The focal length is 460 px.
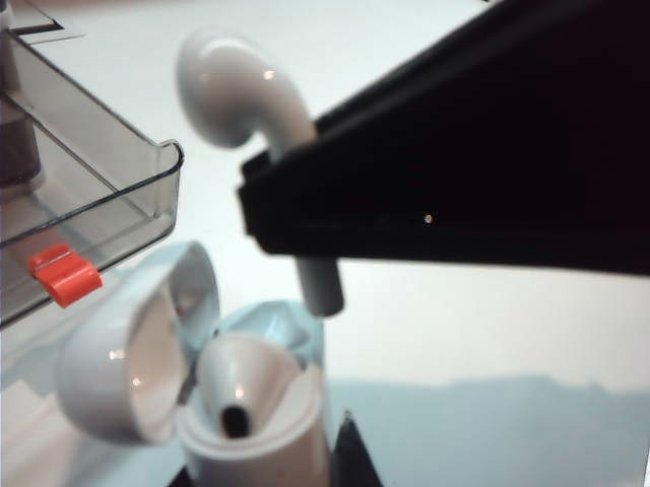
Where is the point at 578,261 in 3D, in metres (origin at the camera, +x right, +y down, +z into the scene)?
(0.030, 0.002, 0.058)

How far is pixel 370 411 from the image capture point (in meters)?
0.241

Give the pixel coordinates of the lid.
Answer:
[132,360]

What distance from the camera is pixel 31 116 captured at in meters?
0.252

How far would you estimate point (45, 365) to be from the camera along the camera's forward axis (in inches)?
8.45

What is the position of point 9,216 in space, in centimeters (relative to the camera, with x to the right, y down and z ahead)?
(-18.7, -1.6, 26.8)

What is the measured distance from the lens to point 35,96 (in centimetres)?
24.1

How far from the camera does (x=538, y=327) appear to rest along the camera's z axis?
317mm

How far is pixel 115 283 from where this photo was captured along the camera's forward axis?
10.07 inches

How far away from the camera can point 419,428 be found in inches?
9.51

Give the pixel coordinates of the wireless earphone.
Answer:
(239, 86)

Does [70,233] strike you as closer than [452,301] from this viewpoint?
Yes

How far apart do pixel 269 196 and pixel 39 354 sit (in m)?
0.212

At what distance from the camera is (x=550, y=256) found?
5.8 cm

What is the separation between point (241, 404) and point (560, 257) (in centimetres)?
4.5

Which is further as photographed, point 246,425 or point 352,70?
point 352,70

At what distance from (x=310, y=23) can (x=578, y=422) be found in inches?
21.12

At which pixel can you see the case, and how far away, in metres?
[254,416], 0.060 metres

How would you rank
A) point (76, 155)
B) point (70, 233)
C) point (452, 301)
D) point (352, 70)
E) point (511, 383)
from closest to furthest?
point (70, 233) < point (76, 155) < point (511, 383) < point (452, 301) < point (352, 70)
